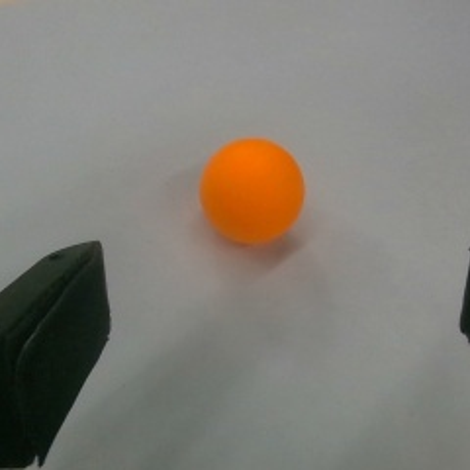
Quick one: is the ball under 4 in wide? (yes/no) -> yes
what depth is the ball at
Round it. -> 6 in
